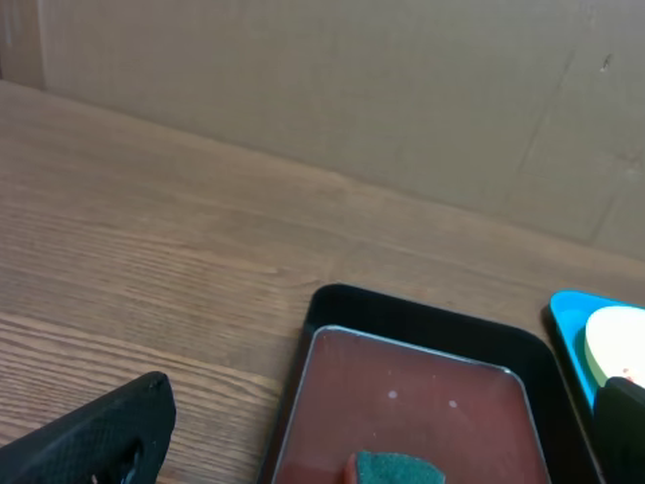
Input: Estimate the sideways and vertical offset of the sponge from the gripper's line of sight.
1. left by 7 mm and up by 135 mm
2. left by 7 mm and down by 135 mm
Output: 2.
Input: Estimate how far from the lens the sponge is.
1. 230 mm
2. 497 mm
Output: 1.
